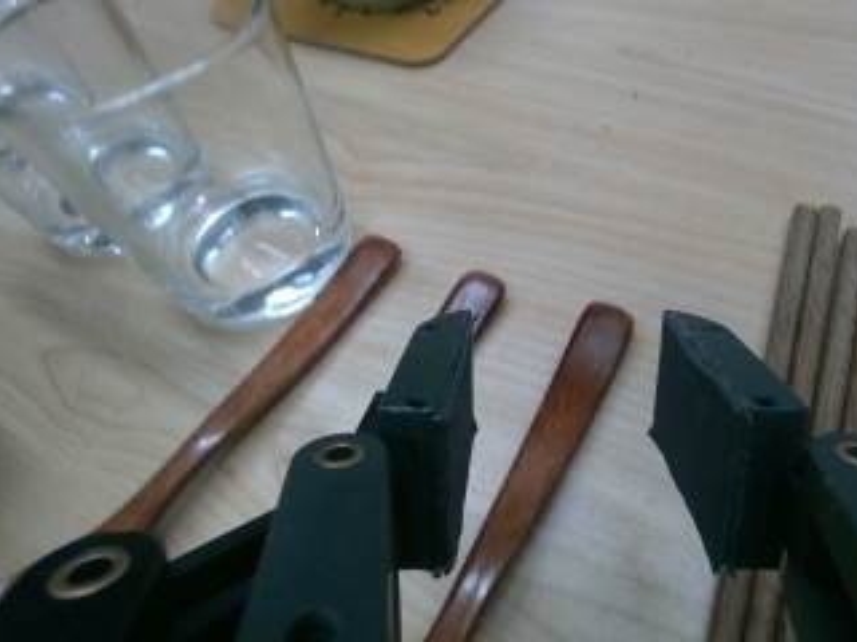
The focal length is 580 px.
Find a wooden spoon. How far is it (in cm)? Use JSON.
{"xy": [595, 349], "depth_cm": 16.7}
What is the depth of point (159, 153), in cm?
13.1
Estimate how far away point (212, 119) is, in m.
0.132
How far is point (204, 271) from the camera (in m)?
0.165
